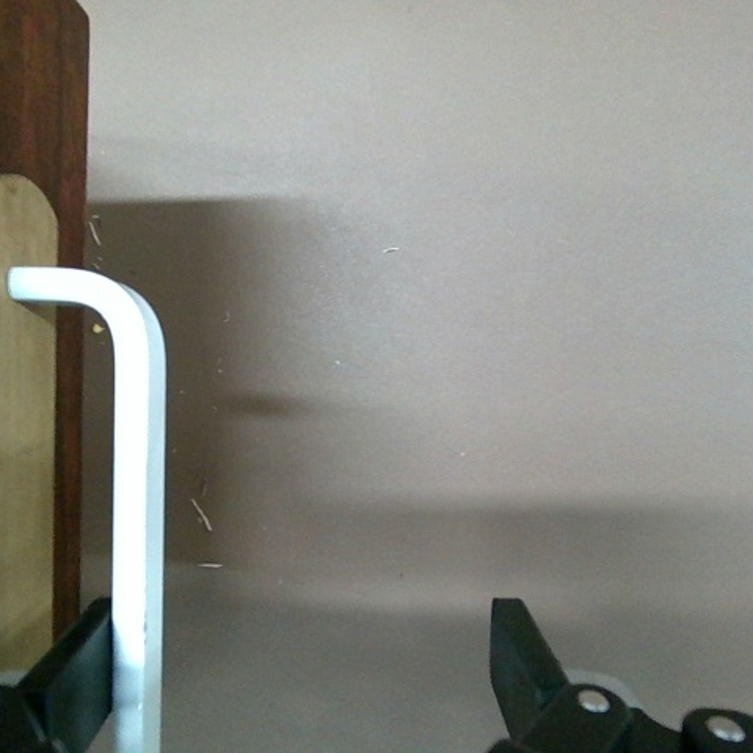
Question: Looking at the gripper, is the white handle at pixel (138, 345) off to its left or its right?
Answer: left

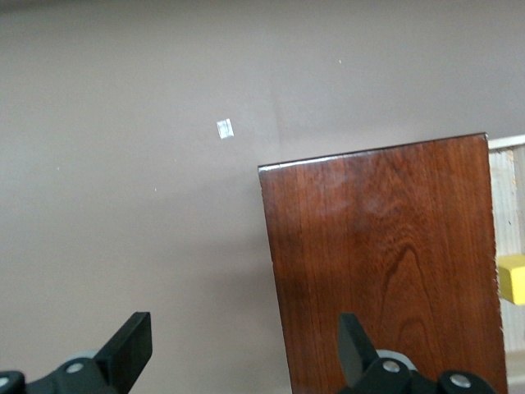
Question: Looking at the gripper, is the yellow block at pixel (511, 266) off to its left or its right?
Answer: right

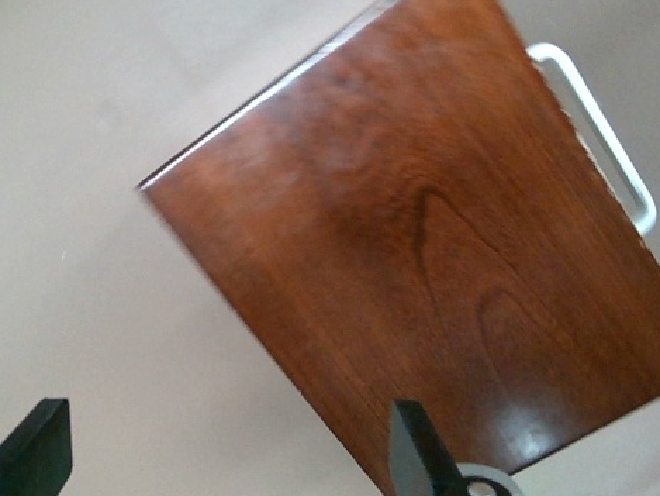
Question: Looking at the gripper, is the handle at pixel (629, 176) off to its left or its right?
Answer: right

